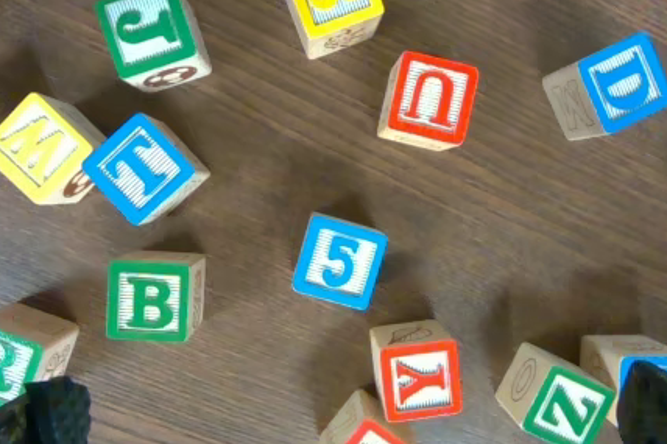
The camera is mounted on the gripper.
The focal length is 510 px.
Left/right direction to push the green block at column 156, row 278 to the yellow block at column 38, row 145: left.
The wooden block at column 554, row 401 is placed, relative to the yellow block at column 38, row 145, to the right in this shot.
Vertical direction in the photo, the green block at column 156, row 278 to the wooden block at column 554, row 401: down.
